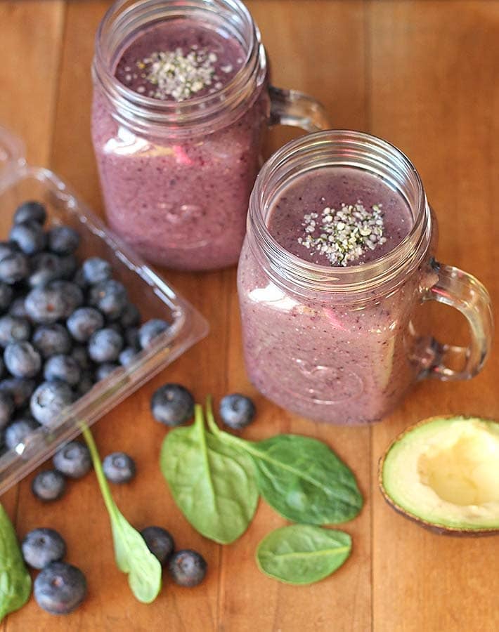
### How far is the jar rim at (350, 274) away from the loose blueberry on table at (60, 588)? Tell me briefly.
That's roughly 6.8 inches.

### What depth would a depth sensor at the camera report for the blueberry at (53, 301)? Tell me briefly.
The camera is 26.2 inches from the blueberry at (53, 301).

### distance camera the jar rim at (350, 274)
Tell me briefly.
It's 22.5 inches away.

